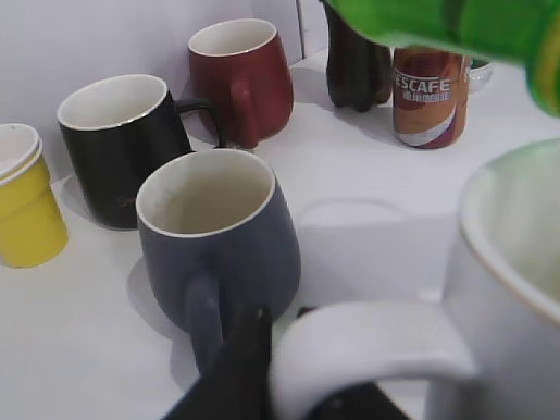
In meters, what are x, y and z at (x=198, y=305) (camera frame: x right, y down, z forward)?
(-0.038, 0.044, 0.248)

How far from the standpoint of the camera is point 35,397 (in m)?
0.298

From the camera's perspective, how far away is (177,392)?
28.8 centimetres

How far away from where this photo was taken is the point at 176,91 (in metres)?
0.519

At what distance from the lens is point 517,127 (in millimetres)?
433

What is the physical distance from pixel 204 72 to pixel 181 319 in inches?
8.83

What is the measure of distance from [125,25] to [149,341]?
28.0cm

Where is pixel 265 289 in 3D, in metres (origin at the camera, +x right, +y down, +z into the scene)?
(-0.008, 0.043, 0.287)

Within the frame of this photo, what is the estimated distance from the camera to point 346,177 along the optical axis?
414mm

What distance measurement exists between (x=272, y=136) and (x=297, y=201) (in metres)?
0.098

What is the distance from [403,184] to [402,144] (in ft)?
0.174

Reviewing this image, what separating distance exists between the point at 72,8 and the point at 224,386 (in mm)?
417

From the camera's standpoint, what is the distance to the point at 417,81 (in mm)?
392

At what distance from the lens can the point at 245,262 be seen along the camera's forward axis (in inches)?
10.66

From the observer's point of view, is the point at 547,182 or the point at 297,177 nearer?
the point at 547,182

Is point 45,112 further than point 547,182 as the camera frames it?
Yes

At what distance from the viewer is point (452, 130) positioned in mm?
418

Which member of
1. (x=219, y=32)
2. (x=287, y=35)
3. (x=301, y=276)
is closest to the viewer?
(x=301, y=276)

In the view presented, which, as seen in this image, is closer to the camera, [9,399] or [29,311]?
[9,399]

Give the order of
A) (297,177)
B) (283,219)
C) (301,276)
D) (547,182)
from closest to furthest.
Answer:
(547,182) < (283,219) < (301,276) < (297,177)

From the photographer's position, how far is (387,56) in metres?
0.460

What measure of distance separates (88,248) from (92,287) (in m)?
0.043

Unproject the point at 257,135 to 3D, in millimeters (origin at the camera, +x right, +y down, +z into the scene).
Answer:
(-19, -64, 454)
